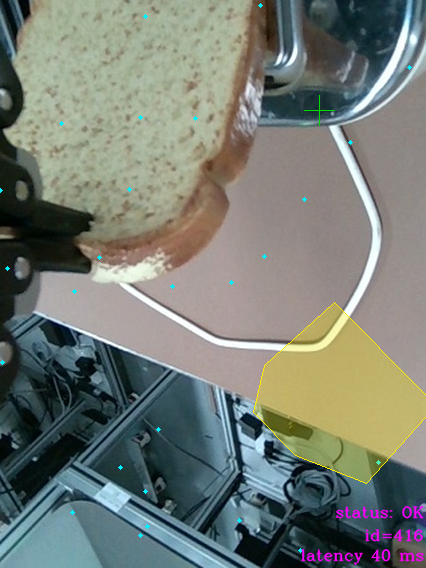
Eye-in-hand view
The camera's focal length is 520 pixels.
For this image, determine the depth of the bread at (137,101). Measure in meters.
Approx. 0.168m

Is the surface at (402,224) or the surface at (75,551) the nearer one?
The surface at (402,224)

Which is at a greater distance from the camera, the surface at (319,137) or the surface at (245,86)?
The surface at (319,137)

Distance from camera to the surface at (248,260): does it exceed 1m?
No

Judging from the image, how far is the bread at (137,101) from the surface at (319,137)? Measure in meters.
Approx. 0.263m

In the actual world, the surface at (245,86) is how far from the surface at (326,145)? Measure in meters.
Approx. 0.261m

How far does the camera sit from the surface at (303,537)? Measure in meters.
Approx. 2.094m

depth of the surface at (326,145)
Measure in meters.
Approx. 0.402m

